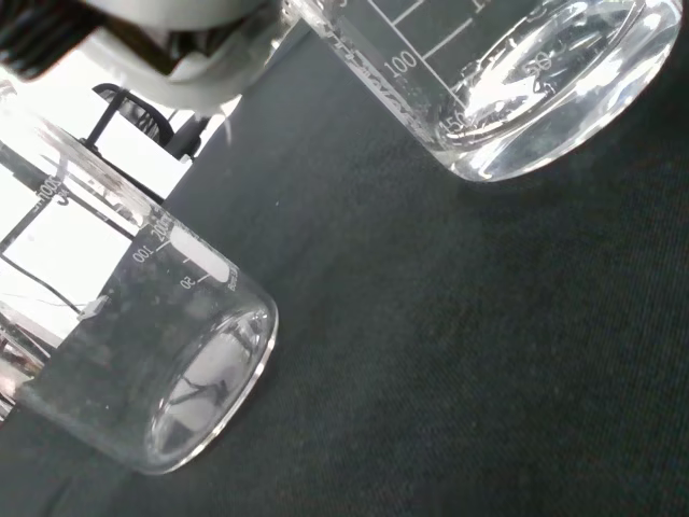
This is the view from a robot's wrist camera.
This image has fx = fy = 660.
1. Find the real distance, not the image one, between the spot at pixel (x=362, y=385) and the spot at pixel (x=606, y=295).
56 mm.
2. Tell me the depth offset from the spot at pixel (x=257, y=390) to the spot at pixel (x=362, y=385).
-36 mm.
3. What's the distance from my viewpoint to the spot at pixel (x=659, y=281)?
99 mm.
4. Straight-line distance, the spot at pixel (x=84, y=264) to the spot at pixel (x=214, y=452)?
58 mm.
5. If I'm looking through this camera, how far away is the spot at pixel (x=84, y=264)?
164 mm.
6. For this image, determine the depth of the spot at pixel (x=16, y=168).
157 mm.
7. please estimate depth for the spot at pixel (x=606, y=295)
105 mm.
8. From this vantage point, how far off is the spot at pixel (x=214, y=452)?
172 mm.
